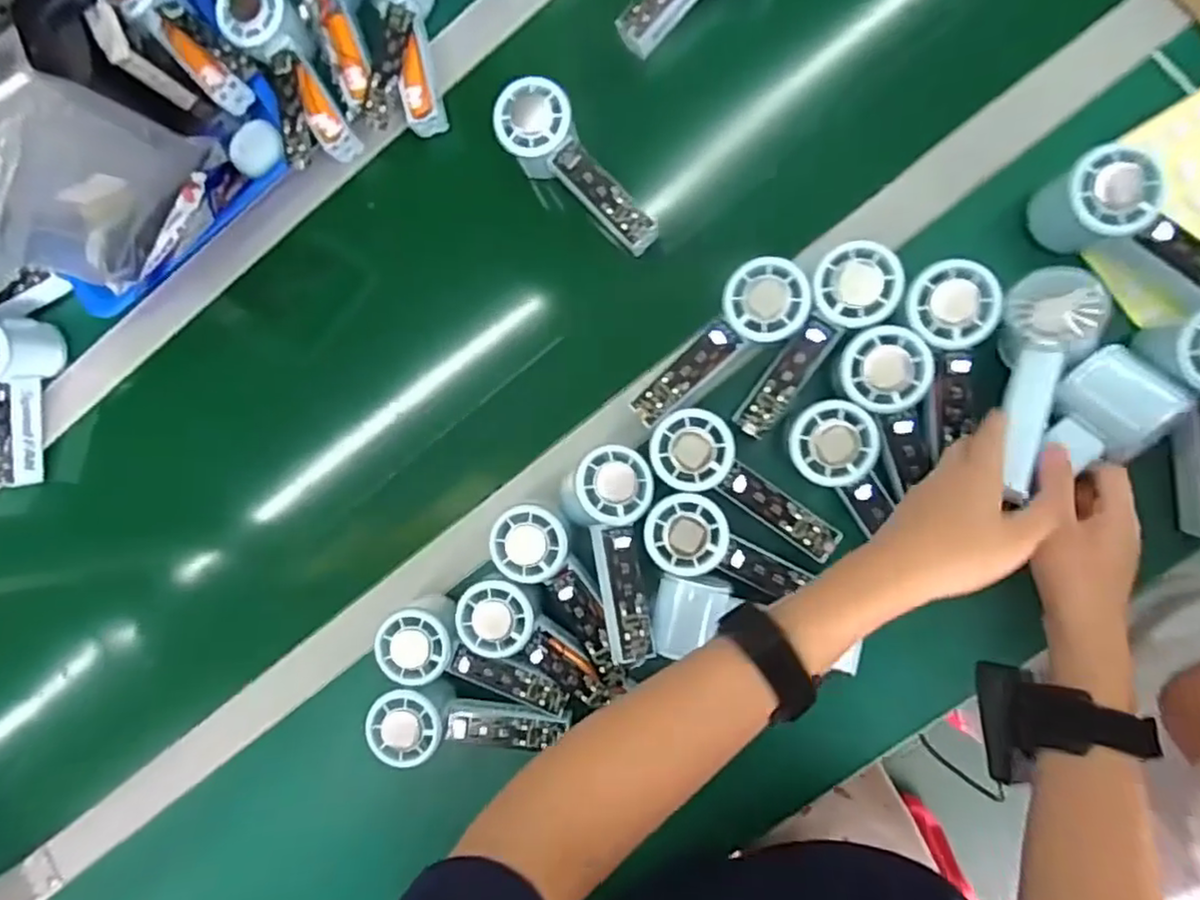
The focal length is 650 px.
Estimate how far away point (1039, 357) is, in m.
0.406
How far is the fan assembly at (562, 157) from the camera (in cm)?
50.7
